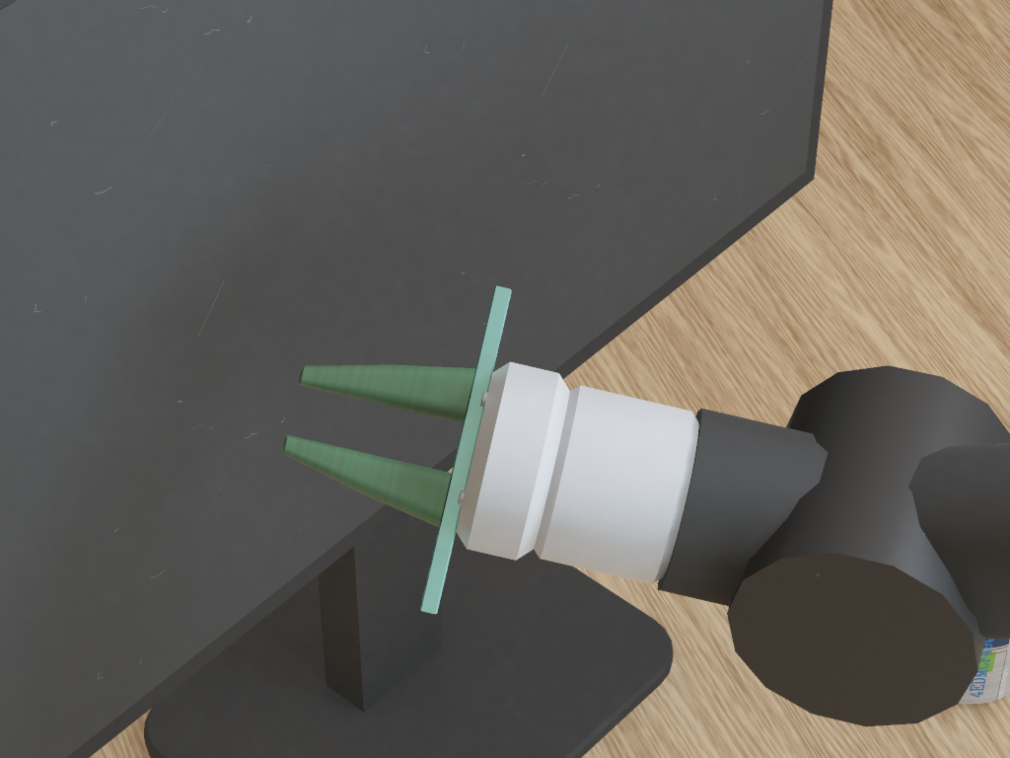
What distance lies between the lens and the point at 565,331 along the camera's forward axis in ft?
3.85

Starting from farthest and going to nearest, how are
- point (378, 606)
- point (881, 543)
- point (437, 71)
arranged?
point (378, 606) → point (437, 71) → point (881, 543)

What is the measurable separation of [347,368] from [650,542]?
12.0 cm

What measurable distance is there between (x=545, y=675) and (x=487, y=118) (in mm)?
317

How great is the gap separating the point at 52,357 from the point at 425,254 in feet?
0.67

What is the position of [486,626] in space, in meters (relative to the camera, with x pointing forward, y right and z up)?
(1.259, -0.009, -0.121)

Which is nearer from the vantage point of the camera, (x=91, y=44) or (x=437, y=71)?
(x=91, y=44)

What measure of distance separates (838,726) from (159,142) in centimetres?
50.3

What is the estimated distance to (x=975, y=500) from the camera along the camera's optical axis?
0.84 metres

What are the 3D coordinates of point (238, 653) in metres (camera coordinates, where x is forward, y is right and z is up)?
(1.247, -0.129, -0.133)

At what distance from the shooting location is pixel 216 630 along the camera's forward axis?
1066mm

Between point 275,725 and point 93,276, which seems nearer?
point 93,276

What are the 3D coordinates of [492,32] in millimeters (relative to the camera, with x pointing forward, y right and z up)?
(1014, -5, 136)

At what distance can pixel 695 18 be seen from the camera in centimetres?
113.1

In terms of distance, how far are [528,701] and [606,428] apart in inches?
15.17

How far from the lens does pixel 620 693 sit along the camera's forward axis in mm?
1229

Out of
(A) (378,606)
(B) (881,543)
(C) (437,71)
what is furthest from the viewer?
(A) (378,606)

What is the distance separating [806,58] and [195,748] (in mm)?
435

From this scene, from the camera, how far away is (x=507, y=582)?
128.0 centimetres

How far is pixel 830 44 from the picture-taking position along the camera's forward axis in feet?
5.30

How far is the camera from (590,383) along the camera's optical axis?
1.40 m

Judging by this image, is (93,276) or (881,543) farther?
(93,276)

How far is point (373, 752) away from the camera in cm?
120.4
